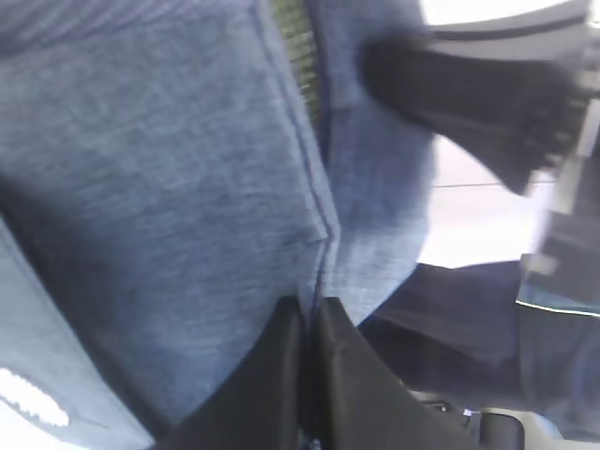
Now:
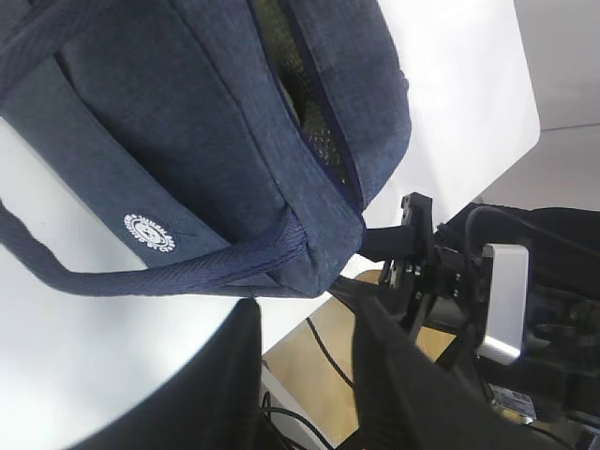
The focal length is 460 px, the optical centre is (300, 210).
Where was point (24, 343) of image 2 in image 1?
out of view
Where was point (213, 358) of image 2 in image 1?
on the gripper
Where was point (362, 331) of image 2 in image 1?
on the gripper
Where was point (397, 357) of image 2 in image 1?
on the gripper
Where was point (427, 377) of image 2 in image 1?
on the gripper
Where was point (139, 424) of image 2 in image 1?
on the gripper
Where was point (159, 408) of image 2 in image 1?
on the gripper
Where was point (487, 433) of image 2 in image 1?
on the gripper
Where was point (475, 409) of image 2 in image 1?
on the gripper
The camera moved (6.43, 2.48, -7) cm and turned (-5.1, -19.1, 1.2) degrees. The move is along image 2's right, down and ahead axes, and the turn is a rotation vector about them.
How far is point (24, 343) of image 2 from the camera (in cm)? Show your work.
Match in image 1: out of view, so can't triangulate
Depth by eye ≈ 30.0 cm
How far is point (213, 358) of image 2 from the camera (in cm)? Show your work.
Match in image 1: it moves with the camera, so can't triangulate
Depth by eye ≈ 8.7 cm
